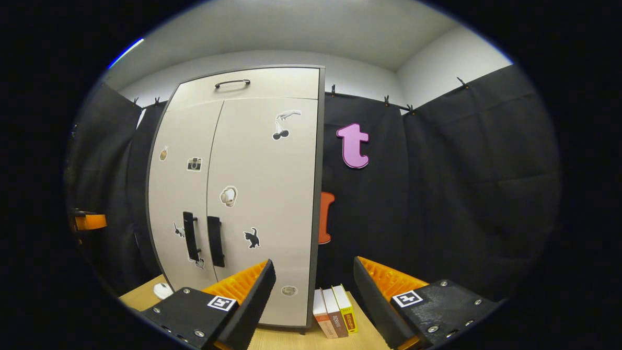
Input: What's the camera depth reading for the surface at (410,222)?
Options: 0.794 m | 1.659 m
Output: 0.794 m
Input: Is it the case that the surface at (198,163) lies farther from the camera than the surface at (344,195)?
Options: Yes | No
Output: No
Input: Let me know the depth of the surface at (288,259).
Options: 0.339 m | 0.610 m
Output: 0.339 m
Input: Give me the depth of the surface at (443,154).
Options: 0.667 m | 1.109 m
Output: 0.667 m
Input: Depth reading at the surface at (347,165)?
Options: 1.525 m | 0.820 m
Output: 0.820 m
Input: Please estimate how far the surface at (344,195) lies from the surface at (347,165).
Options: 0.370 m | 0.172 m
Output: 0.172 m
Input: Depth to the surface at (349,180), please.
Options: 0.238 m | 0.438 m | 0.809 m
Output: 0.809 m
